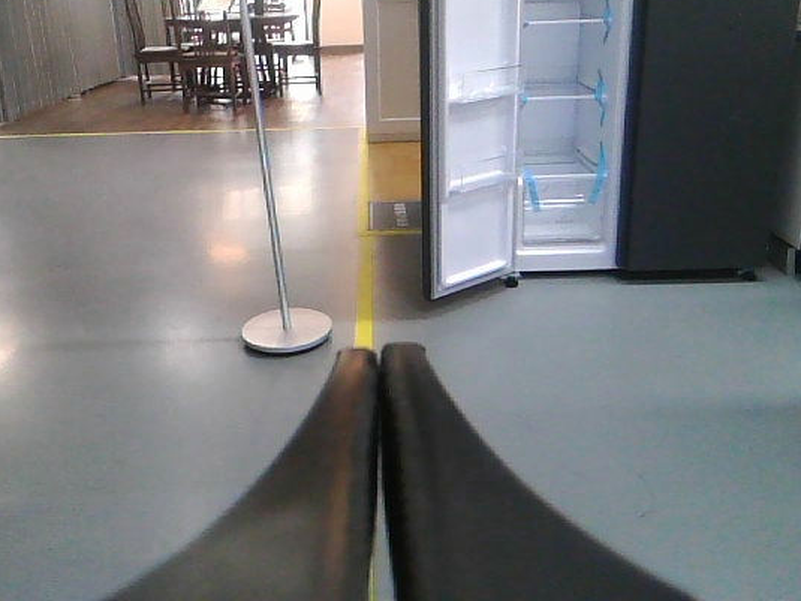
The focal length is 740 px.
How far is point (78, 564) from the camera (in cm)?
136.7
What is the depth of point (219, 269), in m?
2.779
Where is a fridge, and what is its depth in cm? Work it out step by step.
Position in the image: (608, 23)
Opposite edges: (422, 89), (785, 89)
Apparent size = 785 − 422 = 363 px
Physical size ≈ 114.8 cm
Distance = focal length × physical size / apparent size = 740 × 114.8 / 363 = 234.0 cm
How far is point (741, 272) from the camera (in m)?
2.543
